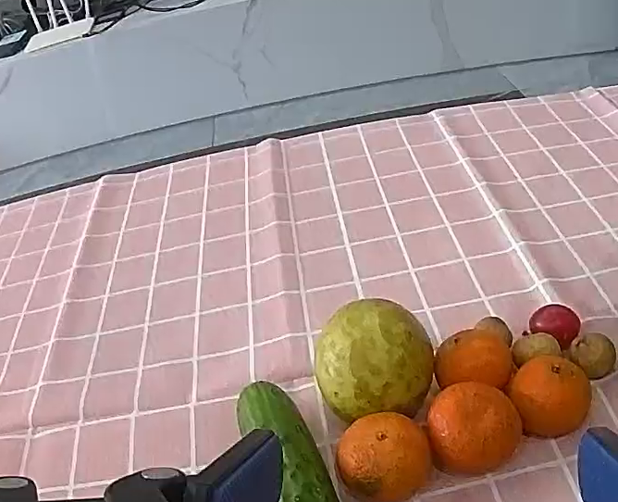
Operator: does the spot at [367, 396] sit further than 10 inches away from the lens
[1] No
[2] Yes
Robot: [2]
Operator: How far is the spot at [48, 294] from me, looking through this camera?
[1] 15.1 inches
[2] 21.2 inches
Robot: [2]
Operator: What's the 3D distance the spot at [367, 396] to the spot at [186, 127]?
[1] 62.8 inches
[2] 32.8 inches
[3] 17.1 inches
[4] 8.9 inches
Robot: [1]
